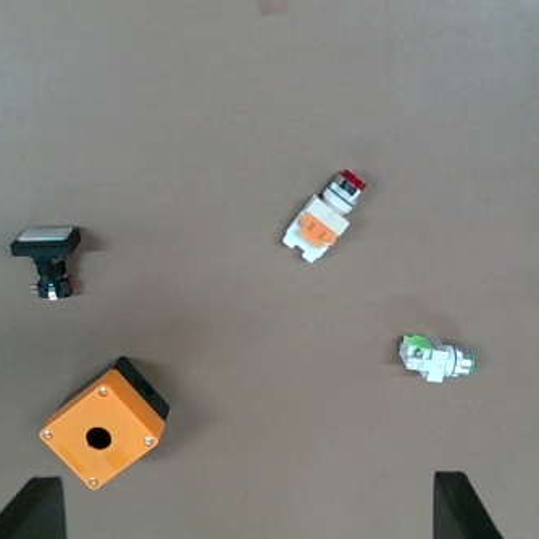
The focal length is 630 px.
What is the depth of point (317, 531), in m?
0.626
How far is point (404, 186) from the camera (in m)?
0.547
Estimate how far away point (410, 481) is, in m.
0.615
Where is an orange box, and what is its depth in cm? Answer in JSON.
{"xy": [110, 423], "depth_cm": 52.5}
